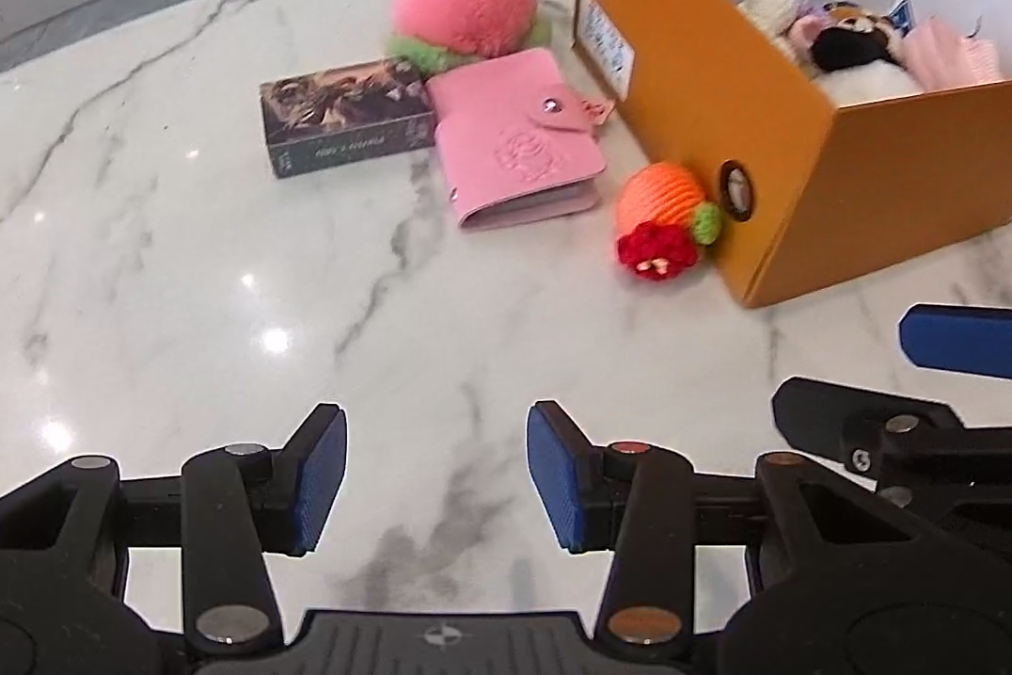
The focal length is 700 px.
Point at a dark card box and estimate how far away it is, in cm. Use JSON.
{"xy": [349, 119], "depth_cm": 35.5}
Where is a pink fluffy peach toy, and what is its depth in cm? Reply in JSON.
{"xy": [466, 6], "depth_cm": 36.6}
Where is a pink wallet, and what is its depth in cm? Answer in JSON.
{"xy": [518, 137], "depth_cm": 34.5}
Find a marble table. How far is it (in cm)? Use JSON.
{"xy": [62, 236], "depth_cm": 34.1}
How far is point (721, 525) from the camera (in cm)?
8.8
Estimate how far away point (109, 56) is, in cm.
45.3
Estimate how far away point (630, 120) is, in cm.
37.7
